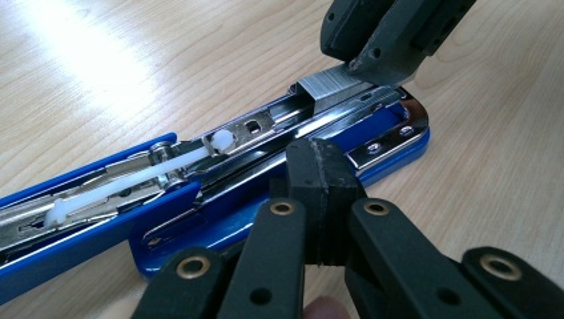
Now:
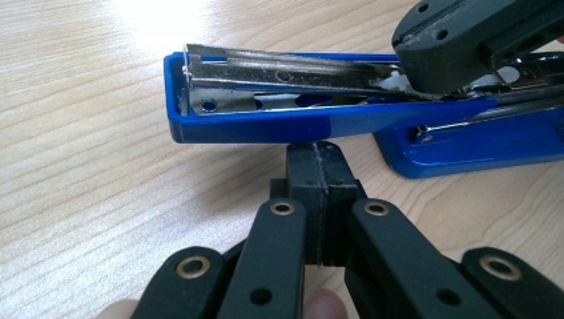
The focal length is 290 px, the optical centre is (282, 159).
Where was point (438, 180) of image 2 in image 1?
hidden
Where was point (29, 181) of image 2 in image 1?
out of view
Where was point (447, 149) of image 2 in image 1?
[198, 237]
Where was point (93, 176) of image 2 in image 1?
out of view
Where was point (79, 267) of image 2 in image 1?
out of view
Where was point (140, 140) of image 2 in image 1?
out of view
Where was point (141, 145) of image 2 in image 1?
out of view
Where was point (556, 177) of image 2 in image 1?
hidden
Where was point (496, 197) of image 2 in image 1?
hidden
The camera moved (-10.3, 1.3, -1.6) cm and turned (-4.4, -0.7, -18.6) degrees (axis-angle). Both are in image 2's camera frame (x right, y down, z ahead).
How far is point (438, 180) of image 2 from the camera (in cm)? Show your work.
Same point in image 1: hidden, so can't triangulate
Estimated depth ≈ 12.4 cm
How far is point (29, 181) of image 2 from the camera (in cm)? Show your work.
Same point in image 1: out of view, so can't triangulate
Estimated depth ≈ 9.8 cm
